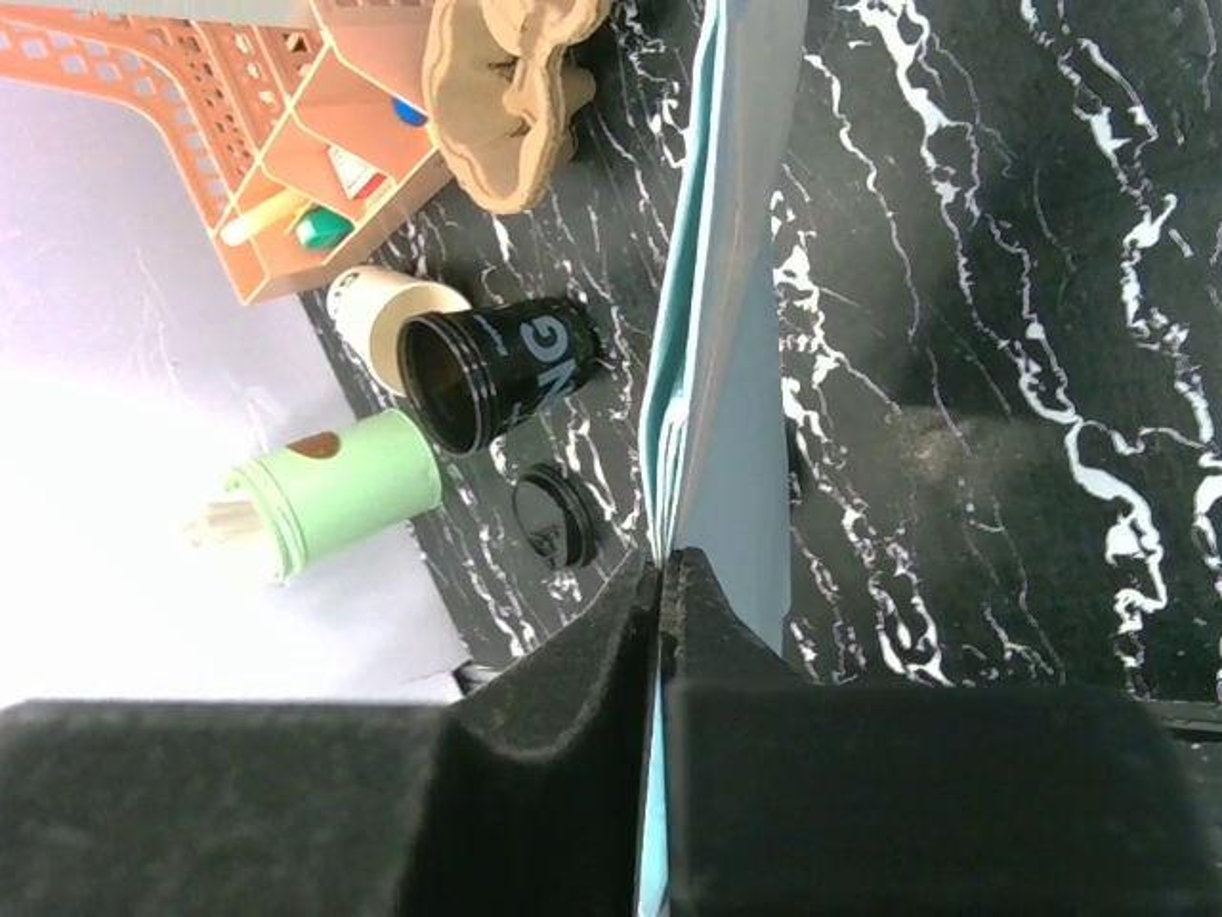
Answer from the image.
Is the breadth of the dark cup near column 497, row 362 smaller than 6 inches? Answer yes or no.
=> yes
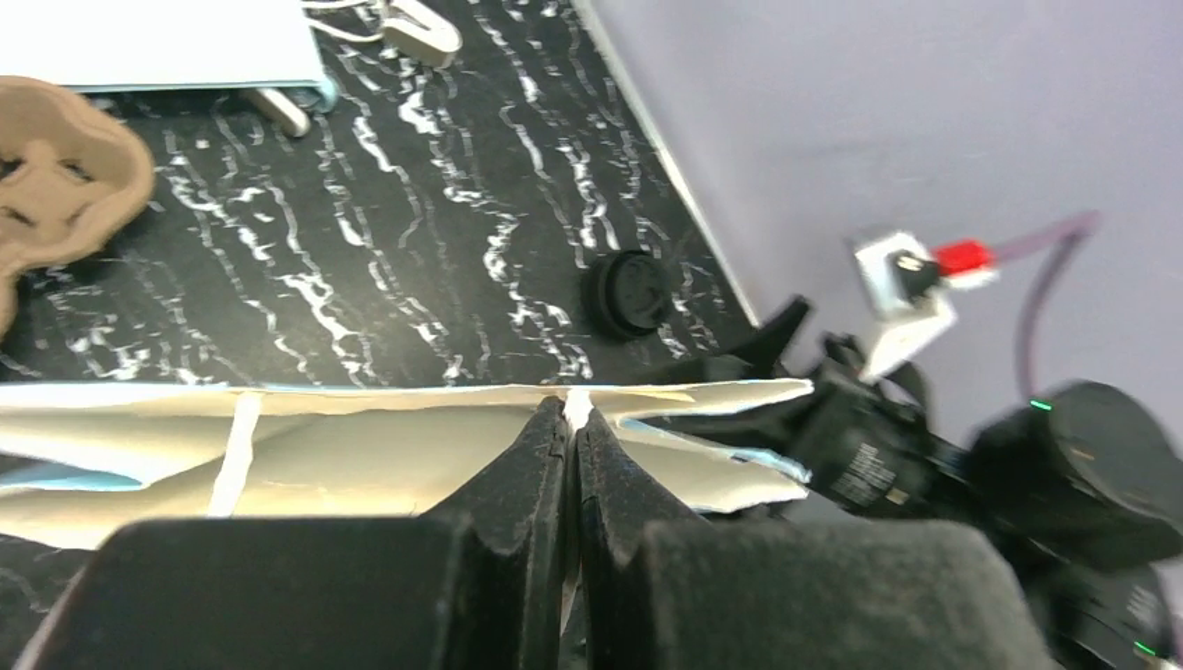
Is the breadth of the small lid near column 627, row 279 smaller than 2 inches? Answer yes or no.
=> no
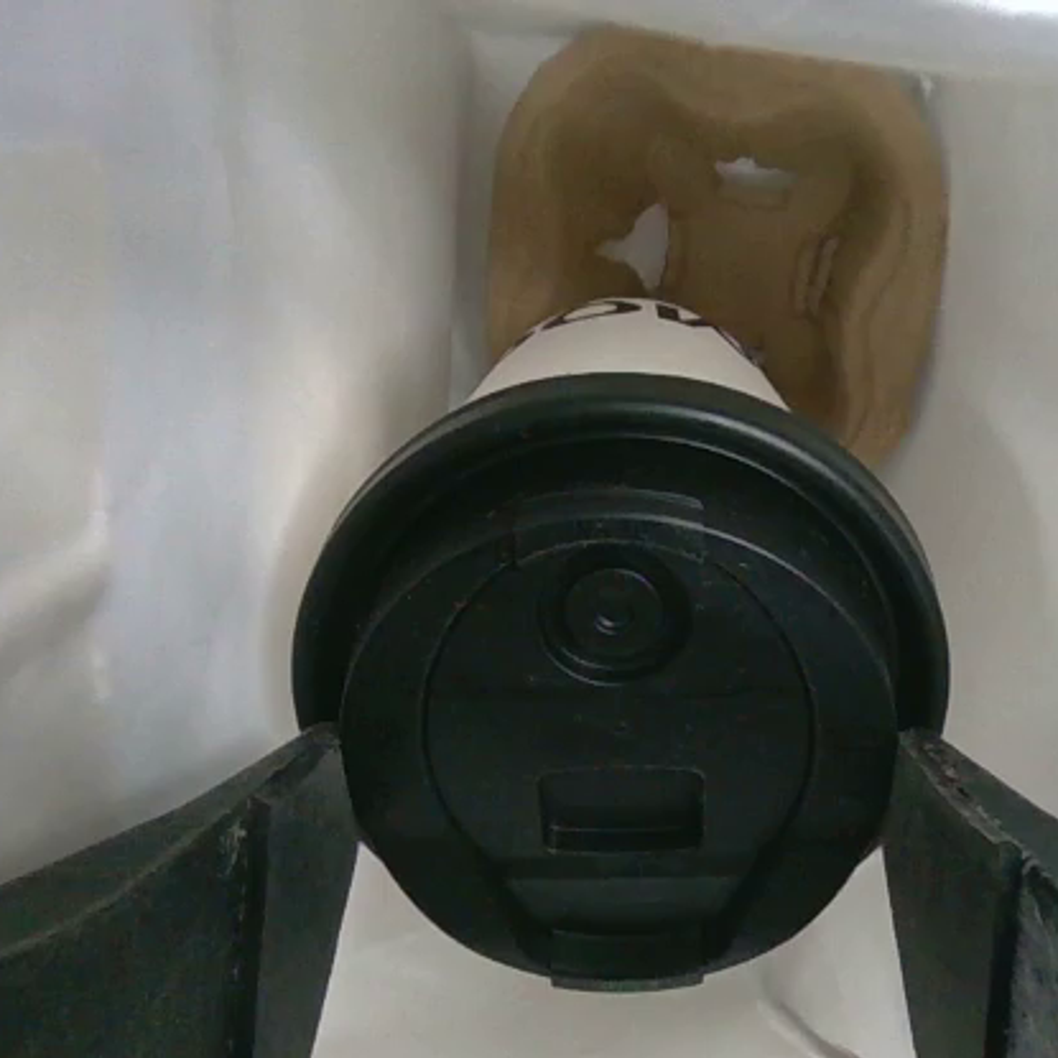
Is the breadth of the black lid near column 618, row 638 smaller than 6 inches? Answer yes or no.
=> yes
